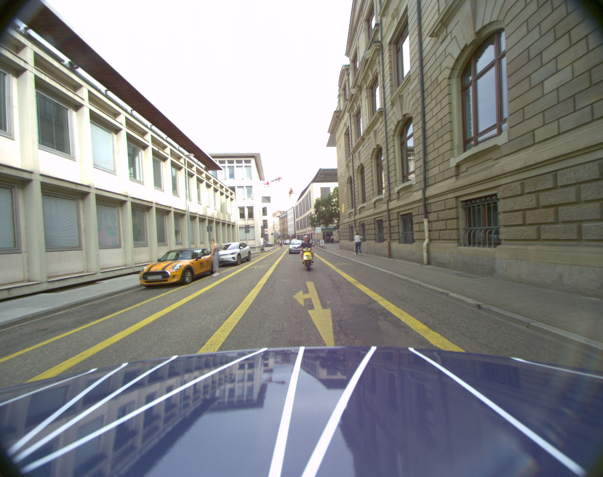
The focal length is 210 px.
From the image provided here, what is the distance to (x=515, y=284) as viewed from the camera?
561cm

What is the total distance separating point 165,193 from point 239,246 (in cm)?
623

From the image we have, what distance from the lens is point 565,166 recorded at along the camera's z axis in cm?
448

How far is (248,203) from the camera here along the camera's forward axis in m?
33.6

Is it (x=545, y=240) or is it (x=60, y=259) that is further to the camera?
(x=60, y=259)

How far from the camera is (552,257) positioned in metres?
4.74

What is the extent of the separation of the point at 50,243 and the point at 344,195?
22259mm

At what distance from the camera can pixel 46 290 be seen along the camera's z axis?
24.1ft

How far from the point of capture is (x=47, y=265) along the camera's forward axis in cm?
769

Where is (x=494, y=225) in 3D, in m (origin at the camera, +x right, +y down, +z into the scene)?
(5.78, -0.47, 6.39)

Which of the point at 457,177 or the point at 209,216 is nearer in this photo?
the point at 457,177

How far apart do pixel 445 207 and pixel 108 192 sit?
1519 centimetres

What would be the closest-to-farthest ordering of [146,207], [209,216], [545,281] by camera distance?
[545,281]
[146,207]
[209,216]

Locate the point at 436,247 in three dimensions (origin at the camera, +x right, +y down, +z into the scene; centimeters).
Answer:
(551, 29, 874)

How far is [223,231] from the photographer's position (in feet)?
86.3

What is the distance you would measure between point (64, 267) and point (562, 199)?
50.6 ft

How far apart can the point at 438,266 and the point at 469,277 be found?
154 cm

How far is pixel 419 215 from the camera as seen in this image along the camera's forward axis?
9856 mm

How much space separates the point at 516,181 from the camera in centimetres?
550

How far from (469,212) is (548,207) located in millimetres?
2594

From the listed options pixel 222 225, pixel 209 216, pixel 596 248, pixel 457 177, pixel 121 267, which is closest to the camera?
pixel 596 248

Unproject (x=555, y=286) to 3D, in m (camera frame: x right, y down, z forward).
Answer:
(5.63, 1.01, 4.72)

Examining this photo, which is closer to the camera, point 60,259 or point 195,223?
point 60,259
